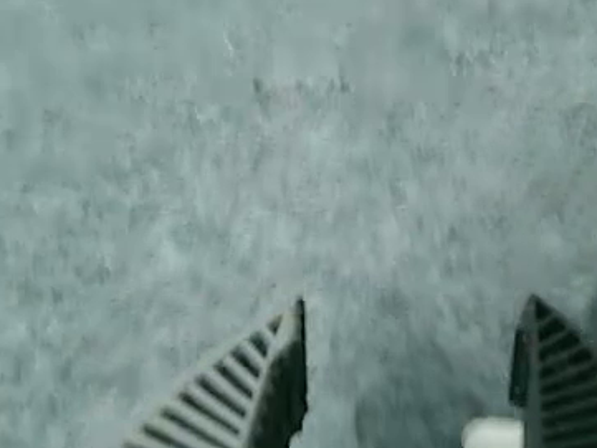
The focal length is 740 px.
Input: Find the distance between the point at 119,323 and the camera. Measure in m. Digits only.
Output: 0.19
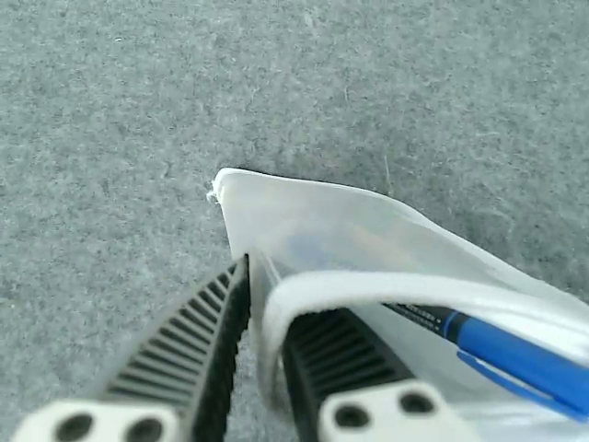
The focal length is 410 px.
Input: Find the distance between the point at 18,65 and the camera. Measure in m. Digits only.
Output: 0.31
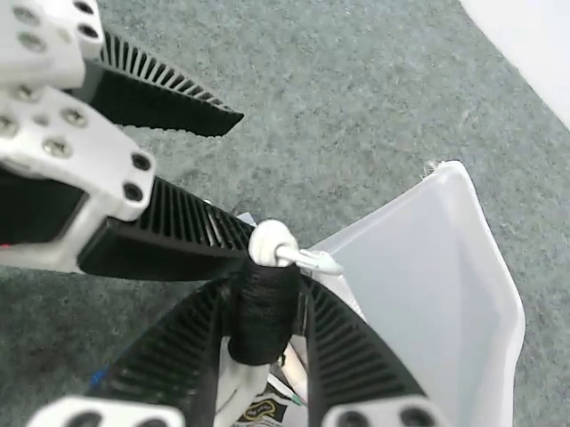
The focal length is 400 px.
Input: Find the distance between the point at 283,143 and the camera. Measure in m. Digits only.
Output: 0.32
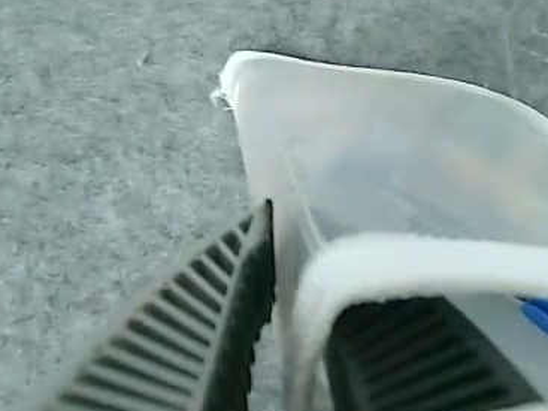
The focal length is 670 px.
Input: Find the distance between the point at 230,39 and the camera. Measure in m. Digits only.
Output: 0.29
